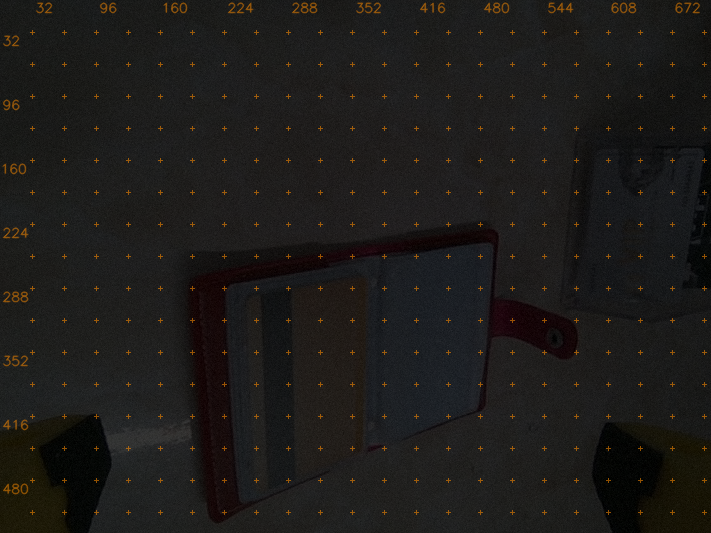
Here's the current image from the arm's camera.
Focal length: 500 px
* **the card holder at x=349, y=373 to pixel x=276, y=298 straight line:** 5.2 cm
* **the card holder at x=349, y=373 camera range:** 21.8 cm
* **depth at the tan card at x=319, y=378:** 21.0 cm
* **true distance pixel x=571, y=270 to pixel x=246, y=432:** 21.6 cm
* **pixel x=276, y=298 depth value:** 19.0 cm
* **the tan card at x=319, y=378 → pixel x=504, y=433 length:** 15.6 cm
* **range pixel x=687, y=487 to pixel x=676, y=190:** 25.6 cm
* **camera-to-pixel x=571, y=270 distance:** 30.6 cm
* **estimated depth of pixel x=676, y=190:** 27.7 cm
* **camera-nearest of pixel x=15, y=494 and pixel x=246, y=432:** Pixel x=15, y=494
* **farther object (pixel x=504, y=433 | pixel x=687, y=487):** Pixel x=504, y=433
